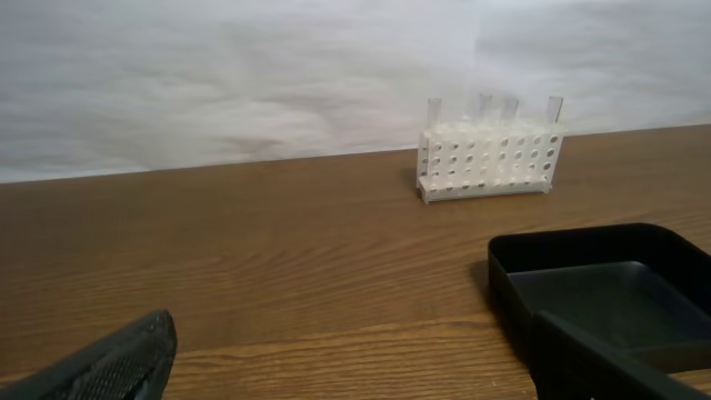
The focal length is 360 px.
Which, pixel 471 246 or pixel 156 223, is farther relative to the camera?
pixel 156 223

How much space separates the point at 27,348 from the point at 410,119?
563 millimetres

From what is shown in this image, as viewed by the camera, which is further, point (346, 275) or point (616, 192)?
point (616, 192)

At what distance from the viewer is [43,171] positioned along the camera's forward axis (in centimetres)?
59.7

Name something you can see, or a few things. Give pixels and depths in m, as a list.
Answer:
- white wall (223,78): 0.552 m

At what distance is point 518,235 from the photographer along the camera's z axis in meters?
0.344

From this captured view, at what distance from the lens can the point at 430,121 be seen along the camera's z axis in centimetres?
62.1

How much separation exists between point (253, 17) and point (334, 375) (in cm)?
48.0

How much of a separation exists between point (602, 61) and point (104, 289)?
0.799 metres

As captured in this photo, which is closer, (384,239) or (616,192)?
(384,239)

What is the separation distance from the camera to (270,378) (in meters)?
0.274

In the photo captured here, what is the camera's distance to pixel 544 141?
45.9 cm

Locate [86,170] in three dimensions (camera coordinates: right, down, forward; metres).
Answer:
(-0.442, -0.052, 0.603)

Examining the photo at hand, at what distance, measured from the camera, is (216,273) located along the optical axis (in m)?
0.381

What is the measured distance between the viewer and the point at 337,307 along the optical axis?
33.3 centimetres

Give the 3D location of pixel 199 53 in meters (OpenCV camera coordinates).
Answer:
(-0.220, -0.218, 0.530)

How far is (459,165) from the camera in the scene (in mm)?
461

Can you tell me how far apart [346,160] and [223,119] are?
0.211 meters
